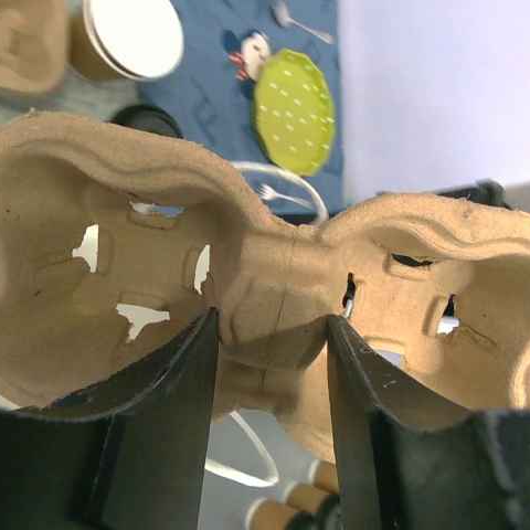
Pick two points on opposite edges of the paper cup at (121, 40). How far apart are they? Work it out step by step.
Real size ≈ 10.3 cm
Endpoints: (70, 40), (183, 40)
Size in the image = 183 − 70 = 113 px
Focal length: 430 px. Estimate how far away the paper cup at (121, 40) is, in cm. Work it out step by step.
Distance from the camera = focal length × real size / size in the image = 430 × 10.3 / 113 = 39.2 cm
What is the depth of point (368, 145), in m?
0.86
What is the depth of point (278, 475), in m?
0.77
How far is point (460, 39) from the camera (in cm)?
70.3
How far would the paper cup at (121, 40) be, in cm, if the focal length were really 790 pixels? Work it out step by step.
Distance from the camera = focal length × real size / size in the image = 790 × 10.3 / 113 = 72.0 cm
